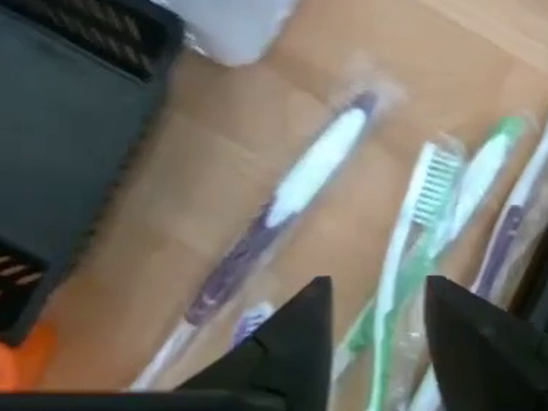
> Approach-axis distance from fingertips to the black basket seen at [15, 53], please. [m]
~0.099 meters.
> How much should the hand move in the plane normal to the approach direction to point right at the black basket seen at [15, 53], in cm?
Left by 13.5 centimeters, up by 4.9 centimeters.
